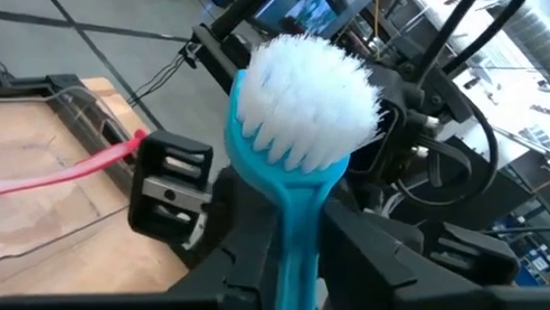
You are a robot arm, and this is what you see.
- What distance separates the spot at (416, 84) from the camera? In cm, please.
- 21.9 cm
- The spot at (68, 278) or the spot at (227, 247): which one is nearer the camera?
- The spot at (227, 247)
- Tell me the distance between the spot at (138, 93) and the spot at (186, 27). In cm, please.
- 196.1 cm
